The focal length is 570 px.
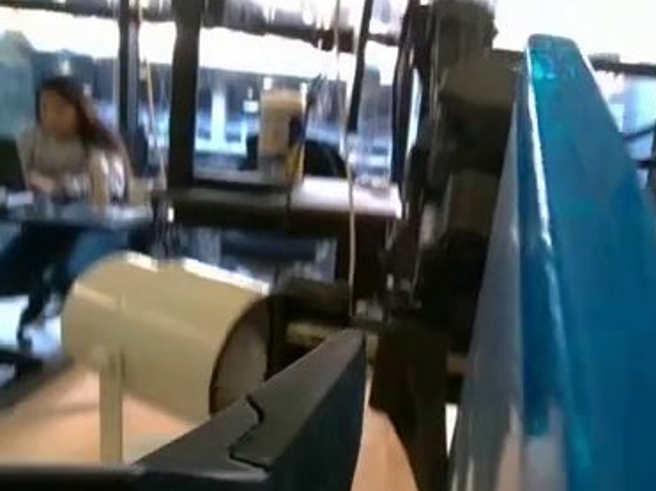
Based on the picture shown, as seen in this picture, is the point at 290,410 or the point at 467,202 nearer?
the point at 290,410

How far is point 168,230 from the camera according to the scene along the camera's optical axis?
1108 mm

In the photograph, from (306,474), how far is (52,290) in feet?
8.871

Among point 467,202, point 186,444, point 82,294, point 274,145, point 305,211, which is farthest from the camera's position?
point 274,145

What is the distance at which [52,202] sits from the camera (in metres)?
2.159

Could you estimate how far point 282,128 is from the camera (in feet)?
4.880

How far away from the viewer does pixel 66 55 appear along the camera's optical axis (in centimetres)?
325.3

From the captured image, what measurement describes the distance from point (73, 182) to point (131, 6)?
4.362 feet

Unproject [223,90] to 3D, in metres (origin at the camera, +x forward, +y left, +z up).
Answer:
(3.076, 0.528, 0.801)

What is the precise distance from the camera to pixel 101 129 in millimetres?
2416

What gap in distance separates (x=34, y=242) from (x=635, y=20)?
10.557 feet

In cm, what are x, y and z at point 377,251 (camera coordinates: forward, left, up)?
(100.5, -8.9, -1.1)

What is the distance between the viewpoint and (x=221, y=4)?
110.5cm

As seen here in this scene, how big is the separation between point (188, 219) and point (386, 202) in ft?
1.195

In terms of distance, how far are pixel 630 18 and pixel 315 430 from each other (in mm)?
3660

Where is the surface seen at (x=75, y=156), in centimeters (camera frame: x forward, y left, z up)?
(238.4, 97.7, 34.8)

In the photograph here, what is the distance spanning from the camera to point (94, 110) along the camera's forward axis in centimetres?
240.8

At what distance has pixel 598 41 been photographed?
308.8 centimetres

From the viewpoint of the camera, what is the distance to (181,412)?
36.3 cm

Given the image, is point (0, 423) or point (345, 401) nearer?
point (345, 401)

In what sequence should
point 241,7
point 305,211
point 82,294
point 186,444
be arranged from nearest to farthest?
point 186,444 → point 82,294 → point 305,211 → point 241,7

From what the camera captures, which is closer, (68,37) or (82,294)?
(82,294)

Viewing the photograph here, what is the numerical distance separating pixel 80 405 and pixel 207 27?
77.6 cm
